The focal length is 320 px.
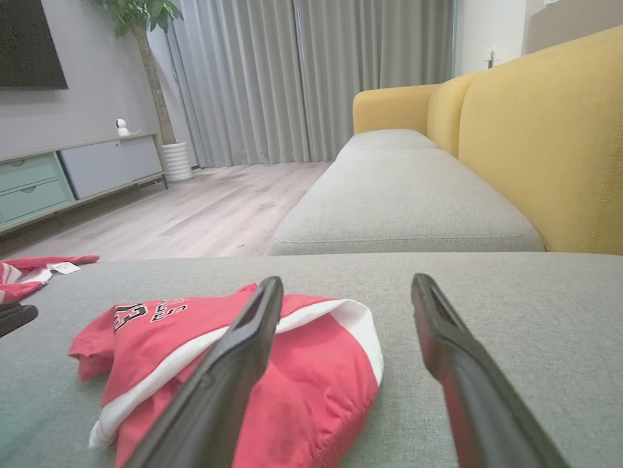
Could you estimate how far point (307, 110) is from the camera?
12.109 ft

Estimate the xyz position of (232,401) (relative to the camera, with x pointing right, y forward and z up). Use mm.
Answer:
(-18, 69, -37)

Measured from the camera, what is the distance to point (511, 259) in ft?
1.304

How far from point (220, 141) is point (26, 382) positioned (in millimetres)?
4031

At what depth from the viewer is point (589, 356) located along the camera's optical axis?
22.0cm

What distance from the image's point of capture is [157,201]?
8.836 ft

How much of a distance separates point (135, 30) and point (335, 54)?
183.0 centimetres

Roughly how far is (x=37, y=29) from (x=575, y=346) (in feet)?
10.625

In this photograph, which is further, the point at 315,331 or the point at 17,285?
the point at 17,285

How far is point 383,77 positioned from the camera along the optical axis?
3406 mm

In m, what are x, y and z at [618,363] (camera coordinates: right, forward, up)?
(0.235, 0.211, -0.098)

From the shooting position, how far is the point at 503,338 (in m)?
0.248

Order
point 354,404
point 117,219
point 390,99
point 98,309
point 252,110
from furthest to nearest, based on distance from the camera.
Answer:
point 252,110
point 390,99
point 117,219
point 98,309
point 354,404

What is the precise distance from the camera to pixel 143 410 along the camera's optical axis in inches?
7.85

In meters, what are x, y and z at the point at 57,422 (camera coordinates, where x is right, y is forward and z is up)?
(-0.189, 0.237, -0.140)

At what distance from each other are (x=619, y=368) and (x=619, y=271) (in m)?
0.203

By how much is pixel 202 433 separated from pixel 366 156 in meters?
1.343

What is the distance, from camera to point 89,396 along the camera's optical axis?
0.255 m

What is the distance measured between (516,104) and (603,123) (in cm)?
36.2

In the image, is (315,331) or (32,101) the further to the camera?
(32,101)

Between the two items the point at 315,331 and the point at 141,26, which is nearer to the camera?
the point at 315,331

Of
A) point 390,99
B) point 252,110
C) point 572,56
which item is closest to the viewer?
point 572,56

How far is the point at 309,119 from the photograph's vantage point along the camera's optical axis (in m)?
3.720
